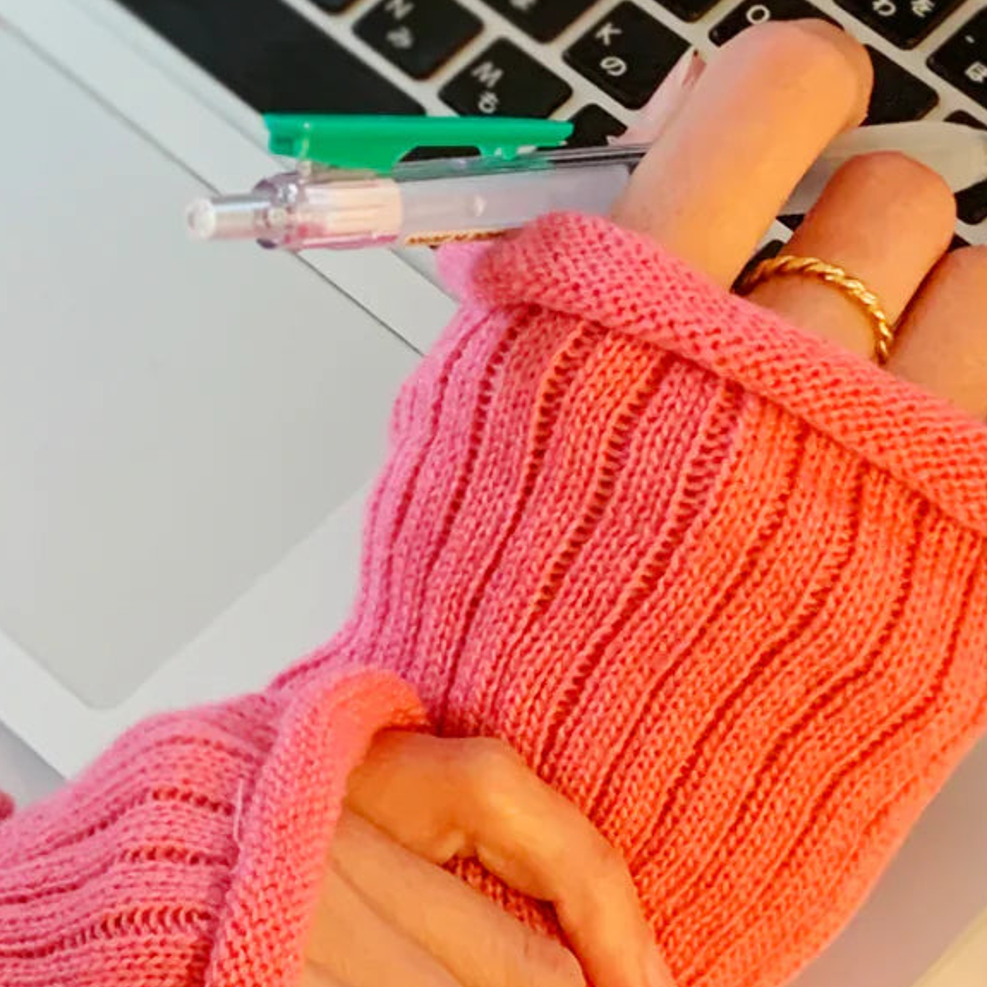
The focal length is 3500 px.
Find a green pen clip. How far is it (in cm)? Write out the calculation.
Position in the image: (407, 136)
Edge pixels: (270, 138), (572, 136)
Span in the image = √((572 − 270)² + (138 − 136)²) = 302 px
Real span ≈ 4.7 cm
Distance = focal length × real span / span in the image = 3500 × 4.7 / 302 = 54.5 cm
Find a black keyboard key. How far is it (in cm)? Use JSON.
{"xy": [232, 21], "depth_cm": 64.8}
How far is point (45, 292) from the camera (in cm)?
62.6
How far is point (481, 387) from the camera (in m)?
0.559
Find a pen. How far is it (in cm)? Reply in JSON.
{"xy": [526, 187], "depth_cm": 55.5}
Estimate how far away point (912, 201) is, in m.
0.579
